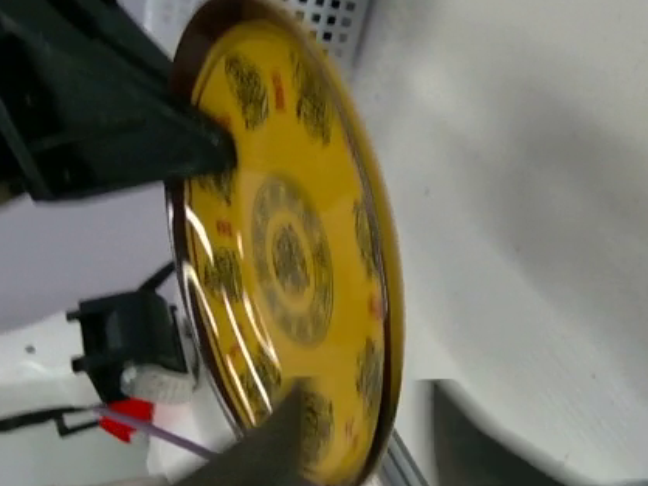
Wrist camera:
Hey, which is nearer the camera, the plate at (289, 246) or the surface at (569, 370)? The plate at (289, 246).
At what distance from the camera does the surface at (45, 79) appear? About 0.231 m.
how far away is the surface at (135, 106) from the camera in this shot About 0.222 m.
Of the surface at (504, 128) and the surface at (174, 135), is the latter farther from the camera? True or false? False.
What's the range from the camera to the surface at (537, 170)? About 0.296 m.
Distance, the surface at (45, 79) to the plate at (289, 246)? About 0.109 m.
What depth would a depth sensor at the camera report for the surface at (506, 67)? About 0.319 m.
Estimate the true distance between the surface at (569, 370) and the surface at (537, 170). About 0.098 m.
